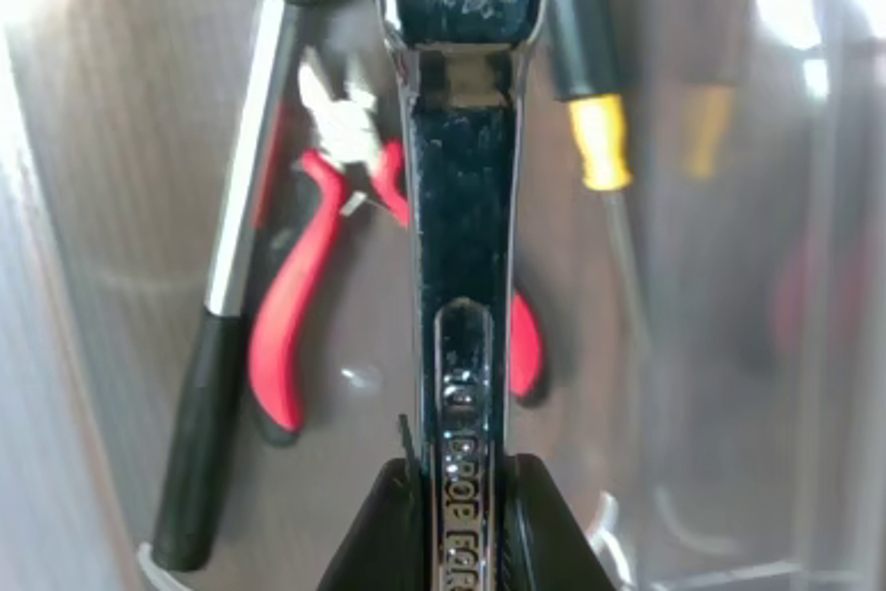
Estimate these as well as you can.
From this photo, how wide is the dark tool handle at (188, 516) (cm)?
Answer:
1.6 centimeters
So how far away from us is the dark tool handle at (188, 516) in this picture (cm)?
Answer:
22.0 centimeters
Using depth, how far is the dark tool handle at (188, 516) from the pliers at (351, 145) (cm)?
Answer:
12.2 centimeters
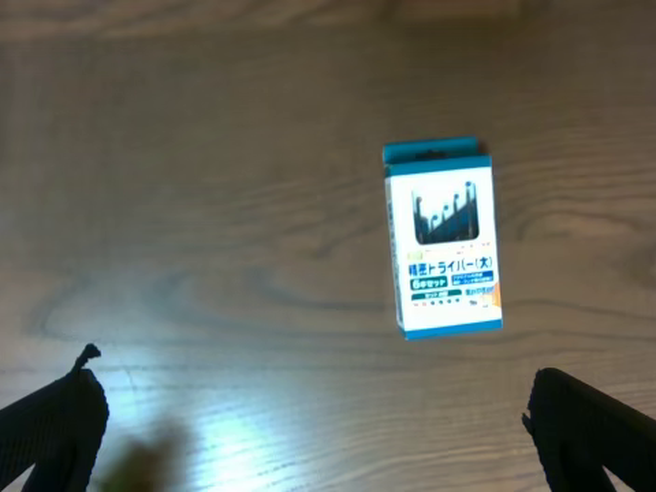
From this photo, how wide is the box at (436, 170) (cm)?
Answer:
7.8 centimeters
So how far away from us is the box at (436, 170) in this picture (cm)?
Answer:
32.7 centimeters
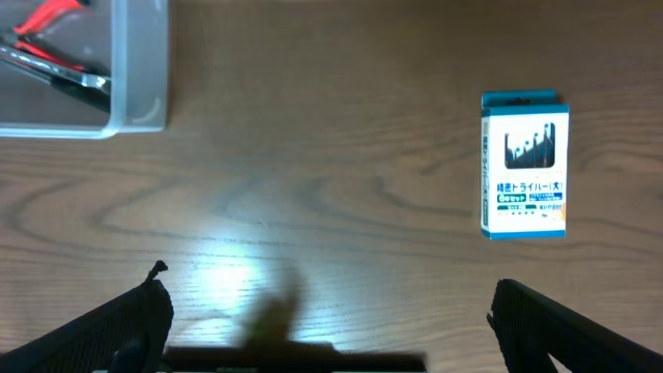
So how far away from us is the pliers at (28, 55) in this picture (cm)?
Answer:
34.0 centimeters
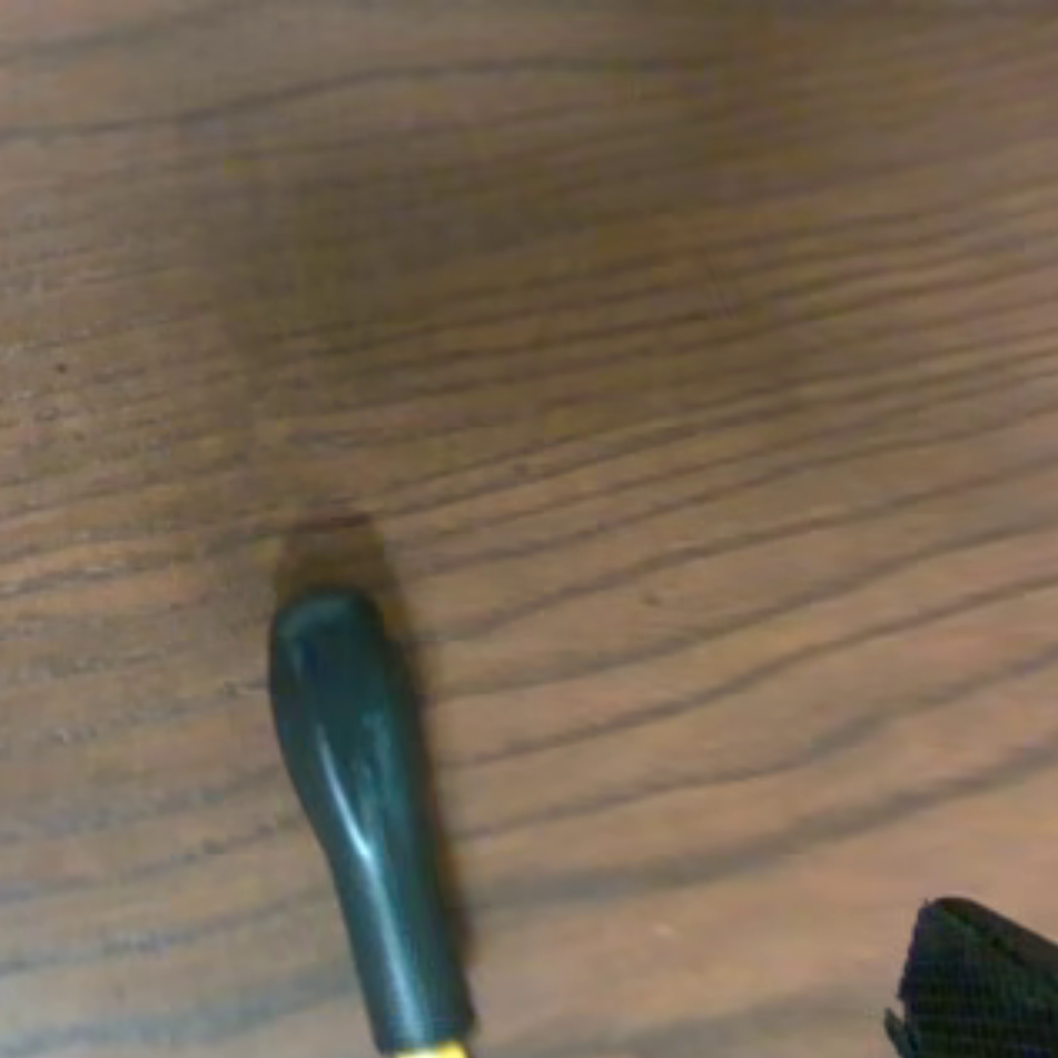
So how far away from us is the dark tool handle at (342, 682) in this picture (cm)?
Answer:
17.1 centimeters
